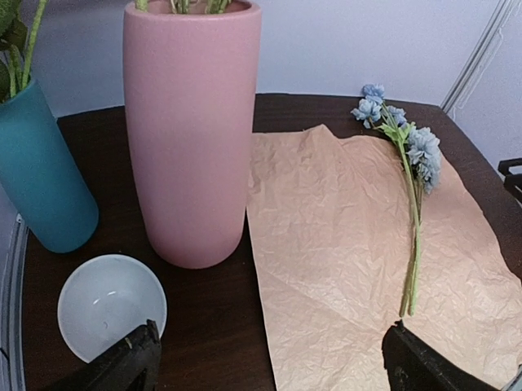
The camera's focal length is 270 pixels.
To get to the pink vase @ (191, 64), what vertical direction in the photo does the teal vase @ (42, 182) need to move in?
up
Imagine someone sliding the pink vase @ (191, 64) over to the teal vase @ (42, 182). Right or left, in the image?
left
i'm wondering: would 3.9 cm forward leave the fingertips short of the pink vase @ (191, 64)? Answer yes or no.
yes
